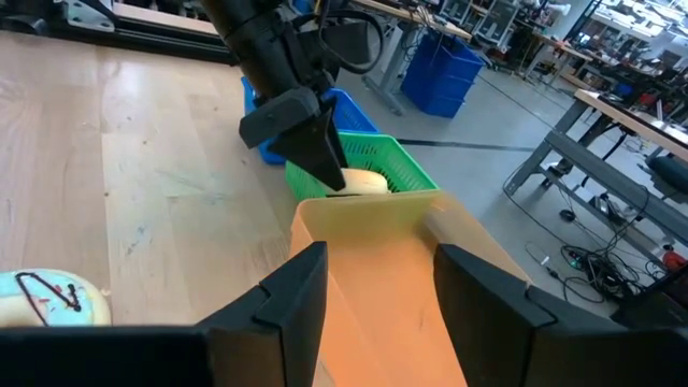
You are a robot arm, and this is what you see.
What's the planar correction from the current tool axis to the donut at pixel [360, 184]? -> You'd move 0.3 centimetres to the right and 4.9 centimetres down.
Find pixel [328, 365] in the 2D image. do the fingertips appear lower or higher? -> The fingertips are higher in the 2D image.
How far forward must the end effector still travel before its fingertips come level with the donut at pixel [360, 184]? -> 21.2 centimetres in the pointing direction.
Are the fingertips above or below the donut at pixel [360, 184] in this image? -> The fingertips appear below the donut at pixel [360, 184] in the image.
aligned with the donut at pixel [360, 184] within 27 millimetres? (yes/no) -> no
